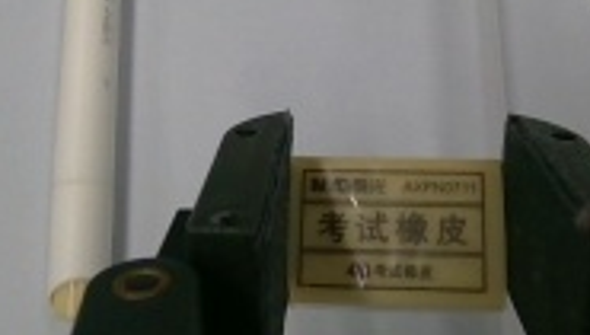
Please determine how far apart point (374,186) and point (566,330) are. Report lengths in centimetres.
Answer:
~2.8 cm
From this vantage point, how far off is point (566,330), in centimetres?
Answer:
~7.1 cm
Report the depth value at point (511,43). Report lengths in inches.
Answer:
~6.4 in
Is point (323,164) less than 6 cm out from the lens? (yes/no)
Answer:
no
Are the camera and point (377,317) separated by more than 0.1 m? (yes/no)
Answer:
yes
